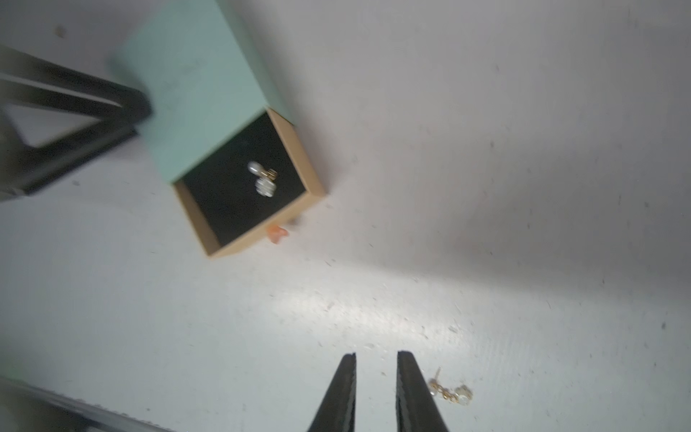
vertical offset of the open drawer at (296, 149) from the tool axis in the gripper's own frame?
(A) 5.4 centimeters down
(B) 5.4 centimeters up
(B)

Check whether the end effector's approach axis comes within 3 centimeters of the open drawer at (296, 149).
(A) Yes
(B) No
(B)

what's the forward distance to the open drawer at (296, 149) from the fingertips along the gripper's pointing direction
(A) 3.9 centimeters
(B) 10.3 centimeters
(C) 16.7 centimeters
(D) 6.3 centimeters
(B)

